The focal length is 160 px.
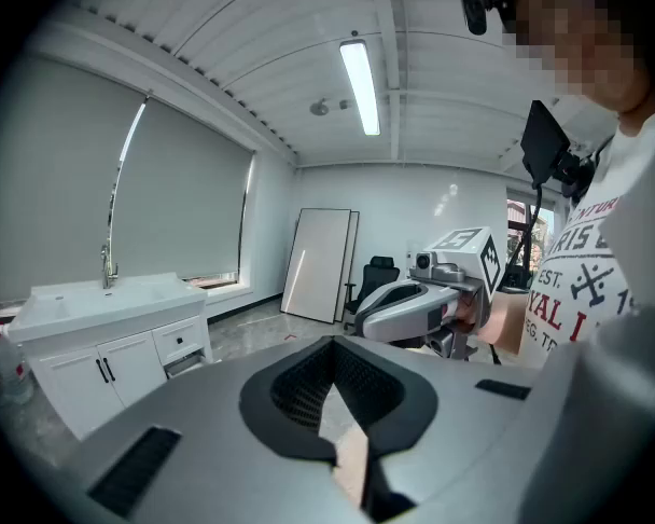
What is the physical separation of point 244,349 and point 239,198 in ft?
7.21

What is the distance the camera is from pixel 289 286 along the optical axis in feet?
8.80

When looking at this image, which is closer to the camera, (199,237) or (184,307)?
(184,307)

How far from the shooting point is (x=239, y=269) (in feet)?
8.44

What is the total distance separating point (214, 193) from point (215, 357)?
81.13 inches

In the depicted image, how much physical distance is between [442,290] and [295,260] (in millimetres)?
2690

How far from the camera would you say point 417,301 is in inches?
5.51

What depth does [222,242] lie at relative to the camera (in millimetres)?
2199

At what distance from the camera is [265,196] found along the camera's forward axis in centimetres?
262.3

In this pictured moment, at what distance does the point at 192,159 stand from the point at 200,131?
420mm

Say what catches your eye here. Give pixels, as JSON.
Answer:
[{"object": "cabinet", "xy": [105, 348]}]

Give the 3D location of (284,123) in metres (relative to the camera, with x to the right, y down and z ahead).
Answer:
(-0.697, -2.221, 2.091)

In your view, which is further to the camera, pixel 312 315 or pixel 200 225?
pixel 312 315

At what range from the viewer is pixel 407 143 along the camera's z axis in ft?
7.27

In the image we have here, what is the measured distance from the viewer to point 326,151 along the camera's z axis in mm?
2861

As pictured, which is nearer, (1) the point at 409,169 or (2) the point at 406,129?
(2) the point at 406,129

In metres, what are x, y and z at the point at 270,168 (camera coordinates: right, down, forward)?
(-1.027, -1.677, 2.607)

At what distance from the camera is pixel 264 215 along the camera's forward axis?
267.3 centimetres
